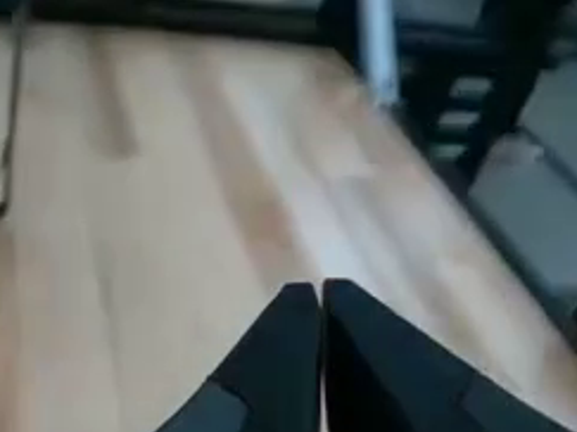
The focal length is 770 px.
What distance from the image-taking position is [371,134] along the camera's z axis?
649mm

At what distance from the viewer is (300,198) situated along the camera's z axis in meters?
0.540

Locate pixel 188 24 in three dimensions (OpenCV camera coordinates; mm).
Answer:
(-97, -185, 733)

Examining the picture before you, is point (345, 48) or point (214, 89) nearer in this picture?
point (214, 89)

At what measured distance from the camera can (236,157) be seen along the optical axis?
56.1 centimetres

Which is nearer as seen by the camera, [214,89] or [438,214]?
[438,214]

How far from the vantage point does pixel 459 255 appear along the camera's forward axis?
20.90 inches

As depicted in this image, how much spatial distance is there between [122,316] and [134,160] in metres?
0.156

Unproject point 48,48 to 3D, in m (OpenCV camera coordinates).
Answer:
(-0.201, -0.140, 0.629)

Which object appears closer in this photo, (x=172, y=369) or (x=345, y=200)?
(x=172, y=369)

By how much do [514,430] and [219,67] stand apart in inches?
25.22

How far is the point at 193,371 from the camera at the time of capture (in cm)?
38.3

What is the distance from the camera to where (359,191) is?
567 mm

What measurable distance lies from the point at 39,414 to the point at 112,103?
300mm

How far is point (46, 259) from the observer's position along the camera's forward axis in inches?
16.48

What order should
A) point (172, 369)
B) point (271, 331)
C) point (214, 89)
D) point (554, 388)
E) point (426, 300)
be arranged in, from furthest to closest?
point (214, 89) > point (426, 300) > point (554, 388) > point (172, 369) > point (271, 331)

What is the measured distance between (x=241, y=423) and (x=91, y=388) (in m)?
0.312

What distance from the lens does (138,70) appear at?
0.638 meters

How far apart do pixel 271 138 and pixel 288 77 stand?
128 millimetres

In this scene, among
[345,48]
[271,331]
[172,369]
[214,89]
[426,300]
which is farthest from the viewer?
[345,48]

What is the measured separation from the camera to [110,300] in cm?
40.8

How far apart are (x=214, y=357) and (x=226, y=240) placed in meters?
0.099

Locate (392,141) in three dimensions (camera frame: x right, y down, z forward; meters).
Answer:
(0.086, -0.063, 0.646)
